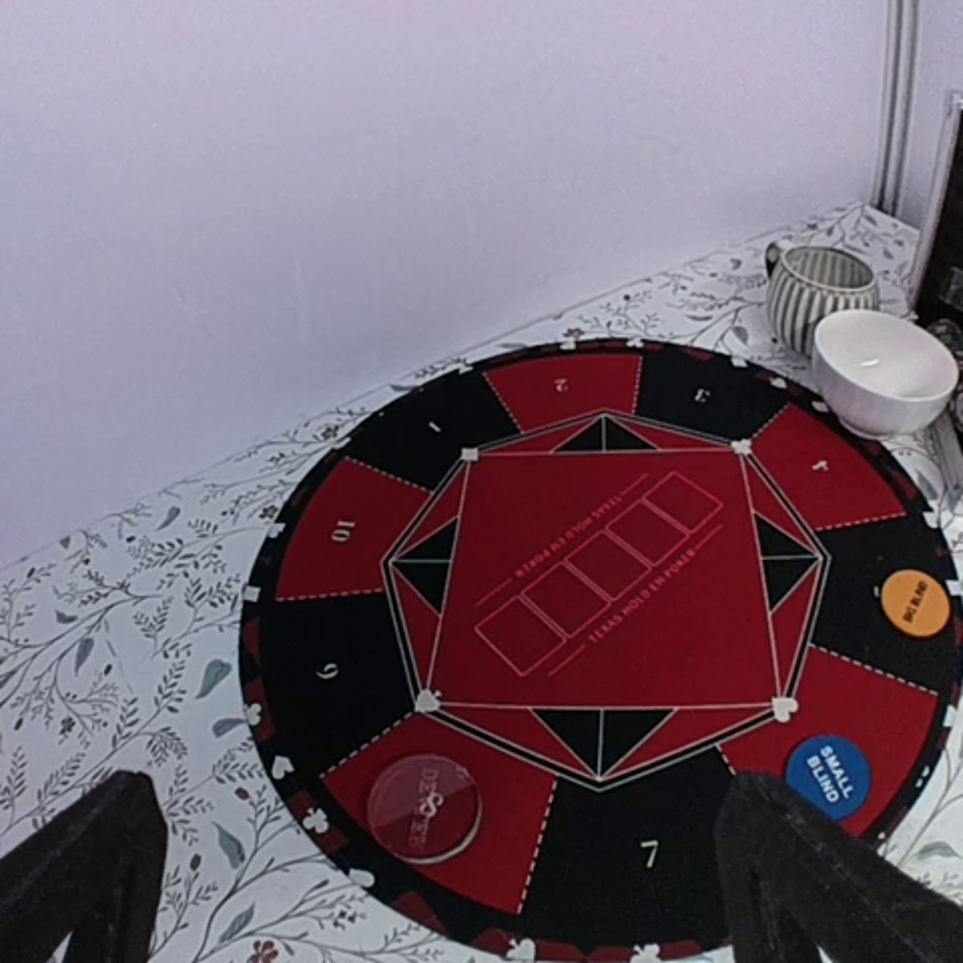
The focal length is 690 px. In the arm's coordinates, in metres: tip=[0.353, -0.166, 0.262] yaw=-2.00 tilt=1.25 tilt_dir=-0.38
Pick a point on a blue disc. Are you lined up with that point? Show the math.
Blue disc: pixel (827, 771)
Spot straight below the gripper: (524, 959)
Gap right in the picture ≈ 0.167 m
Gap up in the picture ≈ 0.073 m
Picture right, in the arm's axes = (cos(yaw), sin(yaw)) = (cos(-2.00), sin(-2.00)) = (-0.416, -0.909)
Picture up, in the arm's axes = (-sin(yaw), cos(yaw)) = (0.909, -0.416)
Move = gap right × picture right + gap up × picture up = 0.167 × (-0.416, -0.909) + 0.073 × (0.909, -0.416) = (-0.003, -0.182) m
Goal = tip + move = (0.353, -0.166) + (-0.003, -0.182) = (0.350, -0.348) m
Distance to move = √((-0.003)² + (-0.182)²) = 0.182 m
Lined up (within 0.02 m)? 0.182 ≥ 0.02, so no
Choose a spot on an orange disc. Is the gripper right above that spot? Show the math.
Orange disc: pixel (915, 602)
Spot straight below the gripper: (524, 959)
Gap right in the picture ≈ 0.261 m
Gap up in the picture ≈ 0.163 m
Picture right, in the arm's axes = (cos(yaw), sin(yaw)) = (cos(-2.00), sin(-2.00)) = (-0.416, -0.909)
Picture up, in the arm's axes = (-sin(yaw), cos(yaw)) = (0.909, -0.416)
Move = gap right × picture right + gap up × picture up = 0.261 × (-0.416, -0.909) + 0.163 × (0.909, -0.416) = (0.040, -0.305) m
Goal = tip + move = (0.353, -0.166) + (0.040, -0.305) = (0.393, -0.471) m
Distance to move = √(0.040² + (-0.305)²) = 0.308 m
Lined up (within 0.02 m)? 0.308 ≥ 0.02, so no
